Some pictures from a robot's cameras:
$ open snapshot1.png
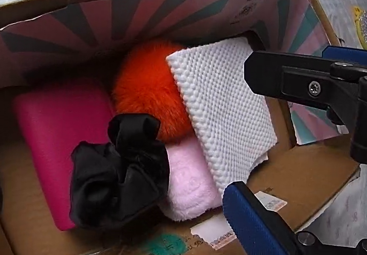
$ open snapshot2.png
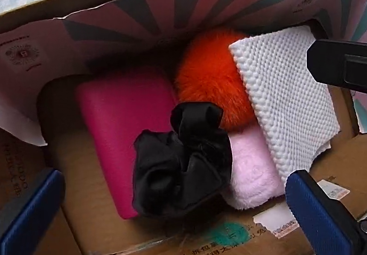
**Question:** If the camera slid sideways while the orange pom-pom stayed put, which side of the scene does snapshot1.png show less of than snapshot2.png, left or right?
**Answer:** Left.

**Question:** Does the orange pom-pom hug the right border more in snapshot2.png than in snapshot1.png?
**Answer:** Yes.

